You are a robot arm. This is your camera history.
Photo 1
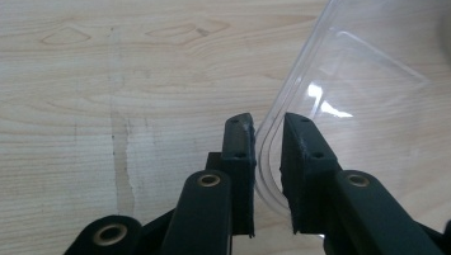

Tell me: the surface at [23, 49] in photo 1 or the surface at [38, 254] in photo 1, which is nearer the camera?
The surface at [38, 254] in photo 1
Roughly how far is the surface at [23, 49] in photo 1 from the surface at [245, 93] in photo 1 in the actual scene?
153 millimetres
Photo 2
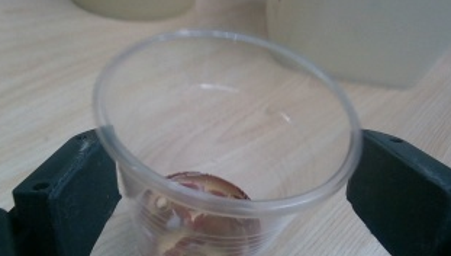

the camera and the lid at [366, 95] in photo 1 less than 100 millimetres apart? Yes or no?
No
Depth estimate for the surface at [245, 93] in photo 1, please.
186 millimetres
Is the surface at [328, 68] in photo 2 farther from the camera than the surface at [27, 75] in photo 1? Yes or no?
Yes
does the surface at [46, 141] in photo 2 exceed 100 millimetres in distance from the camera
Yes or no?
Yes
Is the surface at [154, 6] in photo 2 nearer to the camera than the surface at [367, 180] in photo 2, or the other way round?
The surface at [367, 180] in photo 2
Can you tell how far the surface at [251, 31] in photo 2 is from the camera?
322 millimetres
